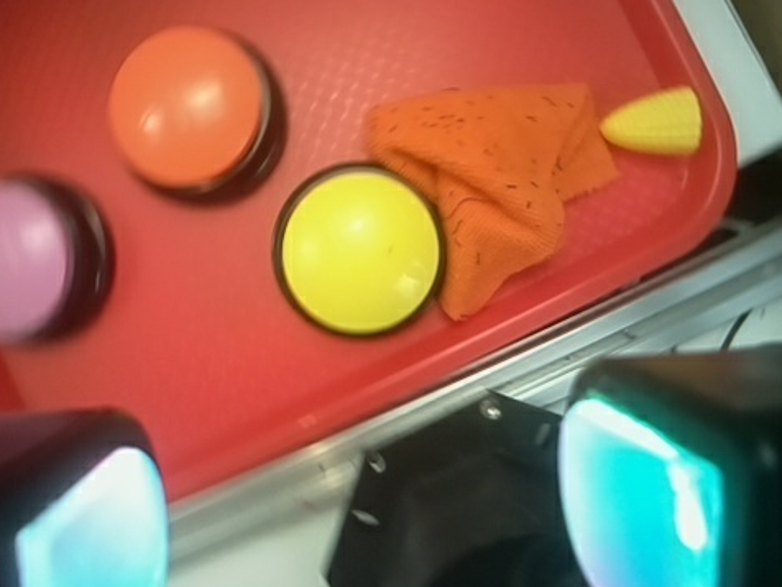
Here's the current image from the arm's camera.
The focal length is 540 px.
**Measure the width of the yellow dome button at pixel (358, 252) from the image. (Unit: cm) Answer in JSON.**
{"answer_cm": 7.7}

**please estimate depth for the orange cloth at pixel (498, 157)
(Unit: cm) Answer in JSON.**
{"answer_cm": 23.6}

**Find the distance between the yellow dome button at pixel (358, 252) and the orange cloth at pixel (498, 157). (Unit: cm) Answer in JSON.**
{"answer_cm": 7.4}

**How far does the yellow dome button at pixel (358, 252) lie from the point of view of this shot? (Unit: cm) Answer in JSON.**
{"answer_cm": 23.9}

